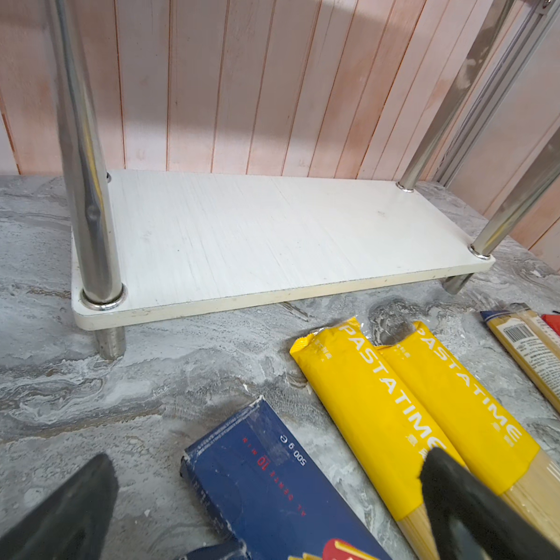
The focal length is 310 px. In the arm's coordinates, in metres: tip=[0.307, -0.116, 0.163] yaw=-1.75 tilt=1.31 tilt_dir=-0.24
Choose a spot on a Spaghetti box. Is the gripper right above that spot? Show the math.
Spaghetti box: pixel (272, 502)
Where the gripper would land: below the picture
Error right in the picture ≈ 0.029 m
Error up in the picture ≈ 0.026 m
Picture right, in the arm's axes = (cos(yaw), sin(yaw)) = (cos(-1.75), sin(-1.75)) = (-0.178, -0.984)
Picture up, in the arm's axes = (-sin(yaw), cos(yaw)) = (0.984, -0.178)
Move = error right × picture right + error up × picture up = 0.029 × (-0.178, -0.984) + 0.026 × (0.984, -0.178) = (0.020, -0.033) m
New position = tip + move = (0.307, -0.116) + (0.020, -0.033) = (0.327, -0.149) m
Distance to move = √(0.020² + (-0.033)²) = 0.039 m
Lined up (within 0.02 m)? 0.039 ≥ 0.02, so no
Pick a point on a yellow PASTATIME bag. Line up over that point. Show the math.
Yellow PASTATIME bag: pixel (387, 426)
Where the gripper would land: below the picture
Error right in the picture ≈ 0.131 m
Error up in the picture ≈ 0.086 m
Picture right, in the arm's axes = (cos(yaw), sin(yaw)) = (cos(-1.75), sin(-1.75)) = (-0.178, -0.984)
Picture up, in the arm's axes = (-sin(yaw), cos(yaw)) = (0.984, -0.178)
Move = error right × picture right + error up × picture up = 0.131 × (-0.178, -0.984) + 0.086 × (0.984, -0.178) = (0.061, -0.144) m
New position = tip + move = (0.307, -0.116) + (0.061, -0.144) = (0.368, -0.260) m
Distance to move = √(0.061² + (-0.144)²) = 0.156 m
Lined up before the move (within 0.02 m)? 0.156 ≥ 0.02, so no
